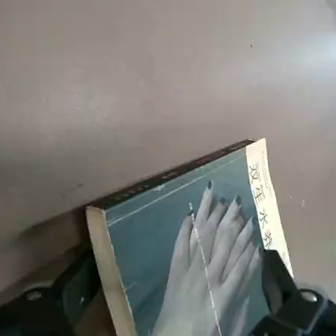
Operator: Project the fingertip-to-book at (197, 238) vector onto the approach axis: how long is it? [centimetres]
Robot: Counting only the direction the gripper points, the book at (197, 238) is ahead of the jaw tips by 3.2 cm.
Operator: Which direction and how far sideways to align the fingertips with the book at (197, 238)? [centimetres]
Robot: The lateral shift required before the jaws line up with the book at (197, 238) is 0.7 cm right.
